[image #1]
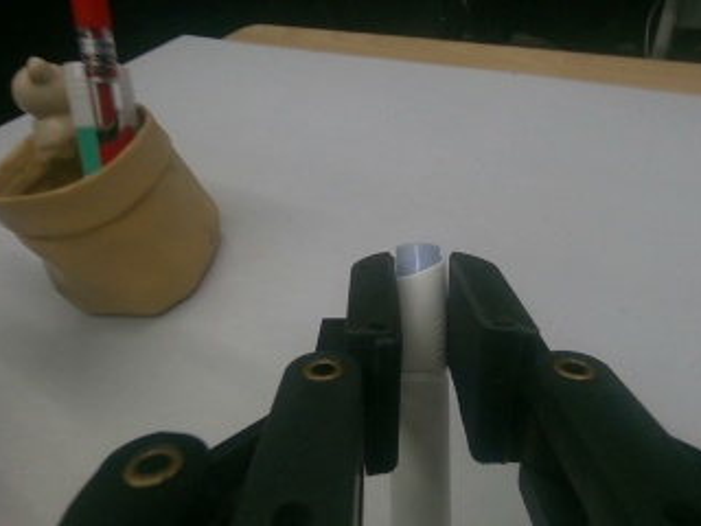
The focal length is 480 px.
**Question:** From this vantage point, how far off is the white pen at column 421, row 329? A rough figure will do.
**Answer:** 89 millimetres.

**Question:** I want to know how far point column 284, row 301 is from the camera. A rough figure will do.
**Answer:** 227 millimetres.

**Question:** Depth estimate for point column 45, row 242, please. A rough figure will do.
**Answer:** 197 millimetres.

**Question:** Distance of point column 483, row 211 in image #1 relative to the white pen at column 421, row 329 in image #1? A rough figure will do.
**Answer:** 175 millimetres.

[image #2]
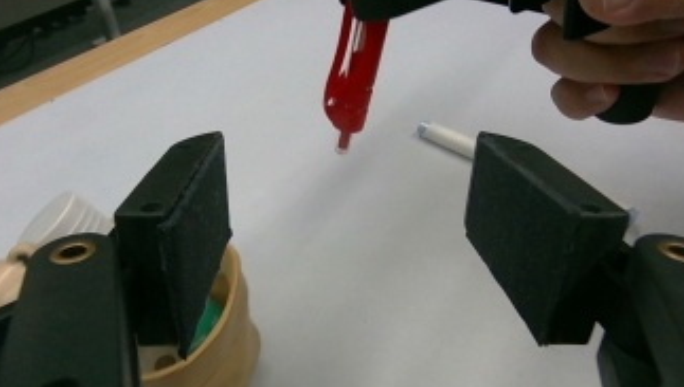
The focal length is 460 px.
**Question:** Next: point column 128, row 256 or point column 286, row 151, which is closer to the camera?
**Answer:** Point column 128, row 256.

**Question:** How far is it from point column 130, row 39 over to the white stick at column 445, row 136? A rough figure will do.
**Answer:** 381 millimetres.

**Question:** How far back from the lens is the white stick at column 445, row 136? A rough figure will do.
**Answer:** 328 millimetres.

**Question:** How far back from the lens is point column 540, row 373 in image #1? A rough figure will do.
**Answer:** 67 millimetres.

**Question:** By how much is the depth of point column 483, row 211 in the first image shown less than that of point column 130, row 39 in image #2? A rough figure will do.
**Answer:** 252 millimetres.

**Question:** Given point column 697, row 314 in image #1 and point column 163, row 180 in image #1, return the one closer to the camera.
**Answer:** Point column 697, row 314 in image #1.

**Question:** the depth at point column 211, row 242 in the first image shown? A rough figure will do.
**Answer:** 253 millimetres.

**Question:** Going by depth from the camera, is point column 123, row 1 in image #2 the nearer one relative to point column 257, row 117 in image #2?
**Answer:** No.

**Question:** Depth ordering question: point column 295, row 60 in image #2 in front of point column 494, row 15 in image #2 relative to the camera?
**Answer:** Yes.

